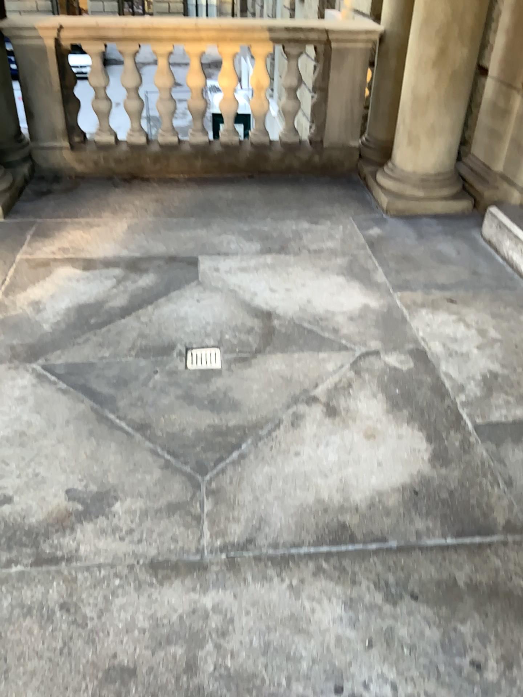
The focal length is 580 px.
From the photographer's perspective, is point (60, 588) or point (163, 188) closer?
point (60, 588)

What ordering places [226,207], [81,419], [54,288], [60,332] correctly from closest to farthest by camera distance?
[81,419], [60,332], [54,288], [226,207]

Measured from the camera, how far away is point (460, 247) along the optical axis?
11.4ft

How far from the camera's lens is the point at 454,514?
5.90 ft

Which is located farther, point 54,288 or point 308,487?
point 54,288

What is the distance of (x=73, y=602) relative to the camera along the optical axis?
1.54m

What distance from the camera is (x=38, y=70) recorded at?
12.7 feet

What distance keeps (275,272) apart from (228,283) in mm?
276

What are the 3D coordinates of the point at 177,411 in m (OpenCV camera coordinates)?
(-0.32, 0.27, 2.19)

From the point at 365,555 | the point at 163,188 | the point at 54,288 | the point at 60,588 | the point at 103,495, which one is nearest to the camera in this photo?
the point at 60,588

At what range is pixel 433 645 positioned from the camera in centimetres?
146

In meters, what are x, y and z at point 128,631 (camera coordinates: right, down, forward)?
(-0.34, 0.74, 1.47)

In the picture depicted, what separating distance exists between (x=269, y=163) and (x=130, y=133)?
3.41 ft

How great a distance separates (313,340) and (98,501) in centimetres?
119

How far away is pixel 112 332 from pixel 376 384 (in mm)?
1189

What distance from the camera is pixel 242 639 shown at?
1466 mm

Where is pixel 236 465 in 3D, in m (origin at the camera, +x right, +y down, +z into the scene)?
(-0.08, 0.42, 1.97)

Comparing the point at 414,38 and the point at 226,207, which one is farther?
the point at 226,207

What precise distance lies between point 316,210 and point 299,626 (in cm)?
290

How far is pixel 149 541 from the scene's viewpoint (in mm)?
1707

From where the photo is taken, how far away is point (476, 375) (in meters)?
2.40

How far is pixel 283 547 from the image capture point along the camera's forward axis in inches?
67.2

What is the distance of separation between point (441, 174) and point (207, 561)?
9.99ft
